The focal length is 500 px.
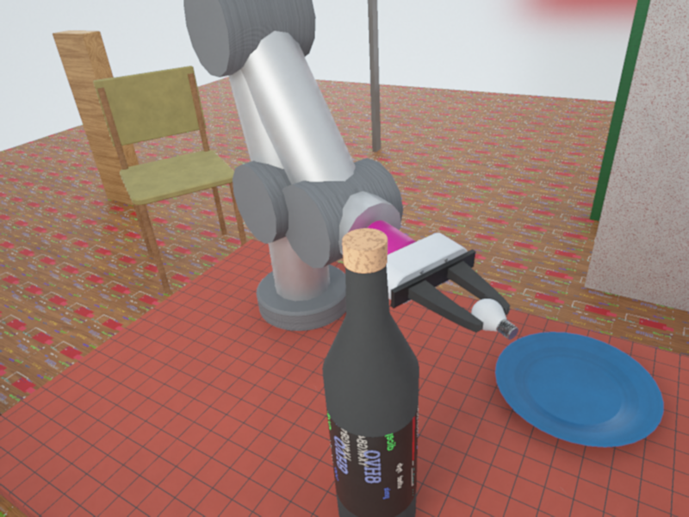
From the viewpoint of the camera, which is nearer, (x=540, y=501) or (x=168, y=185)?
(x=540, y=501)

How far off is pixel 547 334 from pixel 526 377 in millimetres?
79

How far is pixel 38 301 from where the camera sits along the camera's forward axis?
2250 mm

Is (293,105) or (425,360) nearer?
(293,105)

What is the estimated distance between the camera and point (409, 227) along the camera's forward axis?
2625 mm

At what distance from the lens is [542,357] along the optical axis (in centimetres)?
64.3

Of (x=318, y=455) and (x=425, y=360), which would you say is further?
(x=425, y=360)

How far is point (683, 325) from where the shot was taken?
1.858 meters

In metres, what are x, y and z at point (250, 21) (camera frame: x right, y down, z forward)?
(-0.103, -0.258, 0.551)

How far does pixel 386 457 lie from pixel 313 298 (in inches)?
14.14

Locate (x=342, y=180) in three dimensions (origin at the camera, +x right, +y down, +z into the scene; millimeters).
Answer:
(-3, -93, 599)

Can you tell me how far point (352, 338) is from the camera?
1.181ft

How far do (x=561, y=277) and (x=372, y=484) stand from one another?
1975 millimetres

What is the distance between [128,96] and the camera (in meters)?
2.177

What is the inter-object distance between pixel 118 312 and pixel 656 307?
218.1cm

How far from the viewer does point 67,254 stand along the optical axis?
259.7 cm

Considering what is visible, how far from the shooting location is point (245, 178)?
64.2 cm
